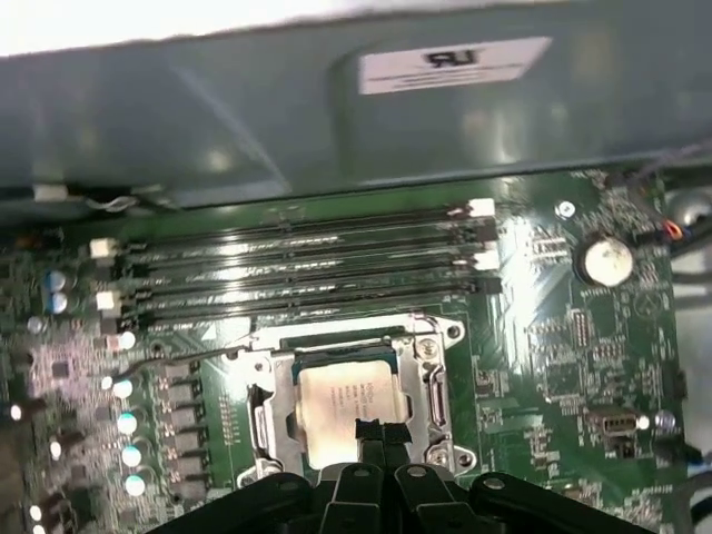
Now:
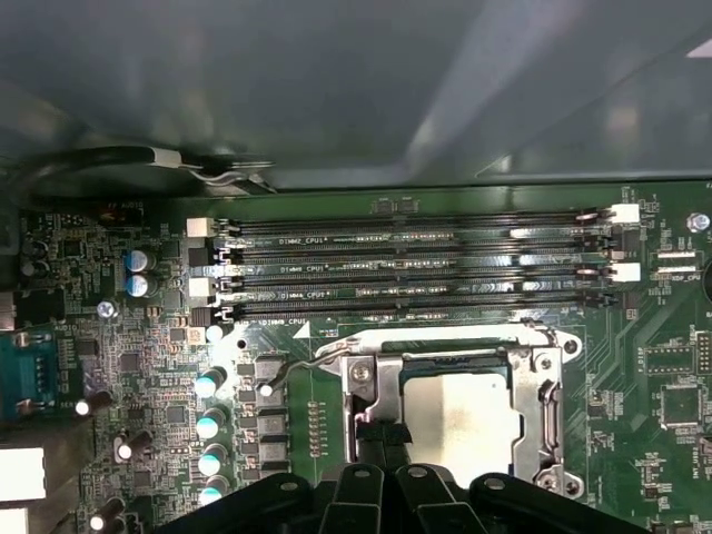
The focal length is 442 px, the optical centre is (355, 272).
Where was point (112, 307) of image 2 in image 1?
[41, 322]
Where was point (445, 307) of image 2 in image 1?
[334, 303]
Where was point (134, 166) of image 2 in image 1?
[24, 201]
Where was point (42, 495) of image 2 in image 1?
out of view
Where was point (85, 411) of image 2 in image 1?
[18, 415]
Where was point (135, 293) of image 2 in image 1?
[56, 309]
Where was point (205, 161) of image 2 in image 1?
[94, 191]
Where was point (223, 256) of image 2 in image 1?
[125, 271]
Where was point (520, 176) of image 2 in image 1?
[391, 179]
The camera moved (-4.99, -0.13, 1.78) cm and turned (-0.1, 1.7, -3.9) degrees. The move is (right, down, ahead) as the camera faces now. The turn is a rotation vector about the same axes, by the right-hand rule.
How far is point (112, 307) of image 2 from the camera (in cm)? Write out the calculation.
Match in image 1: (41, 322)
Lens distortion: small
Without the rotation = (41, 322) rotated by (0.1, -1.7, 3.9) degrees = (18, 300)
Parallax in x = 18 - 112 = -94 px
Pixels from centre = 18 - 355 = -337 px
Depth = (focal length · move right - pixels from centre · move ahead) / parallax = (442 · (-4.99) - (-337) · 1.78) / (-94) = (-2205.58 - (-599.86)) / (-94) = -1605.72 / (-94) = 17.1 cm
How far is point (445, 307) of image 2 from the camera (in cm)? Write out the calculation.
Match in image 1: (334, 303)
Lens distortion: small
Without the rotation = (334, 303) rotated by (0.1, -1.7, 3.9) degrees = (319, 300)
Parallax in x = 319 - 445 = -126 px
Pixels from centre = 319 - 355 = -36 px
Depth = (focal length · move right - pixels from centre · move ahead) / parallax = (442 · (-4.99) - (-36) · 1.78) / (-126) = (-2205.58 - (-64.08)) / (-126) = -2141.5 / (-126) = 17.0 cm
